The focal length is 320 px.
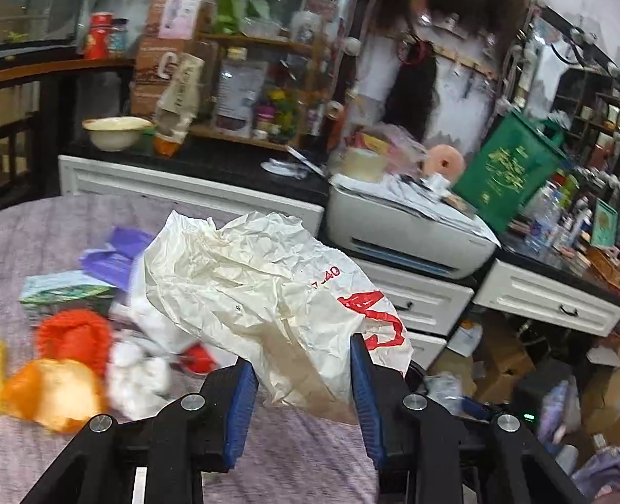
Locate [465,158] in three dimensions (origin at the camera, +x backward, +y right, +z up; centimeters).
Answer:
(-98.1, 54.6, 33.0)

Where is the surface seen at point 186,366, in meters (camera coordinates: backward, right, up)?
(-0.266, -0.115, -0.106)

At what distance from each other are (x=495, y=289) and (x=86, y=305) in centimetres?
88.6

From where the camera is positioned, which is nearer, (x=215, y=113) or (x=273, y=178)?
(x=273, y=178)

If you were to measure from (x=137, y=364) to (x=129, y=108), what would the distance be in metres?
1.01

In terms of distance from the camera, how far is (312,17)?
0.62 meters

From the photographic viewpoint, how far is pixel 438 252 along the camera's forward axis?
0.68 m

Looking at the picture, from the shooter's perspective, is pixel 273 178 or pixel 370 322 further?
pixel 273 178

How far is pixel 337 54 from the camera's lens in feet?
2.59

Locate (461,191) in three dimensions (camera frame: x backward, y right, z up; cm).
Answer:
(-78.6, 41.5, 16.7)

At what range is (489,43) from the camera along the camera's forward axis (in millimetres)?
749

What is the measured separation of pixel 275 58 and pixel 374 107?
0.35 meters

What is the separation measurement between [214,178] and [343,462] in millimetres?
623

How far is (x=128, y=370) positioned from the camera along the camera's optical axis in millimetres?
225

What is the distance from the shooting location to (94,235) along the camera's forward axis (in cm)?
42.2

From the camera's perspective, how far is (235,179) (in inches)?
26.82

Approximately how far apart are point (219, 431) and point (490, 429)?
0.07m

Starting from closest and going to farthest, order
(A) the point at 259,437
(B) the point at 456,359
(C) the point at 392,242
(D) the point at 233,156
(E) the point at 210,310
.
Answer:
(E) the point at 210,310, (A) the point at 259,437, (C) the point at 392,242, (D) the point at 233,156, (B) the point at 456,359

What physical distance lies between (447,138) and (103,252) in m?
1.04

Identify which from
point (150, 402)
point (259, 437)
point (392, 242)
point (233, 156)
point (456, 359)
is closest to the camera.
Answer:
point (150, 402)

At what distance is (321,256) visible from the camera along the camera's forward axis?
0.482ft

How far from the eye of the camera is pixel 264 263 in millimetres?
132

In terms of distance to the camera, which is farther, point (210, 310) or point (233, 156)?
point (233, 156)
